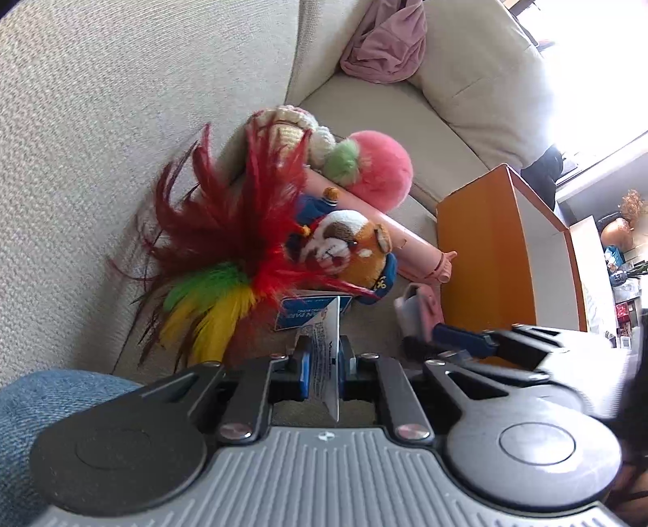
Please tell me the depth of the spot at [131, 209] as seen from the camera. 13.4 centimetres
Distance of the spot at [499, 228] from the lens? 26.3 centimetres
Please identify which of the spot at [500, 307] and the red feather toy at [227, 227] is nearest the camera. the red feather toy at [227, 227]
Which sits further from the lens, the spot at [223, 397] or the spot at [482, 329]? the spot at [482, 329]
Taking the spot at [375, 339] as the reference, how far behind it is the spot at [295, 102] in depth? 7.5 centimetres
For the log: distance between the spot at [131, 209] and the spot at [482, 329]? 29.3 centimetres
